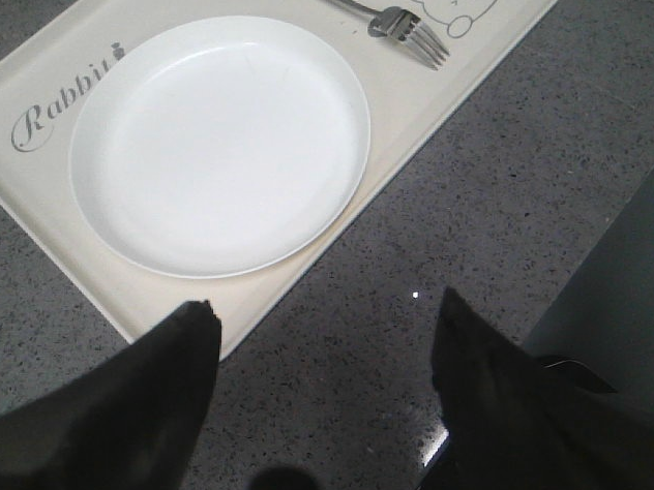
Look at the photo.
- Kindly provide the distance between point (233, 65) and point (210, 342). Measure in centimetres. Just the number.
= 27.8
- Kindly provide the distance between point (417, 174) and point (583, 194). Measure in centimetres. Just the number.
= 9.5
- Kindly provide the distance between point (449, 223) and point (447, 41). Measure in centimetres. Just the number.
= 13.4
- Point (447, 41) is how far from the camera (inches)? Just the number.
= 13.4
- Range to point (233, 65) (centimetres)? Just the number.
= 34.4
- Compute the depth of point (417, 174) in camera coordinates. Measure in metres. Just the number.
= 0.308
